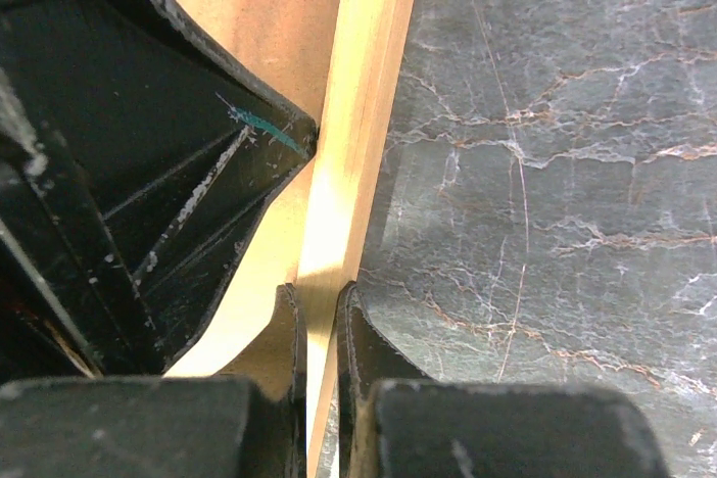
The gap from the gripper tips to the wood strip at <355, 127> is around 57 mm.
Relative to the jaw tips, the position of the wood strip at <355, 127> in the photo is higher.
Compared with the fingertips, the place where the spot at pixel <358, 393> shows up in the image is lower.
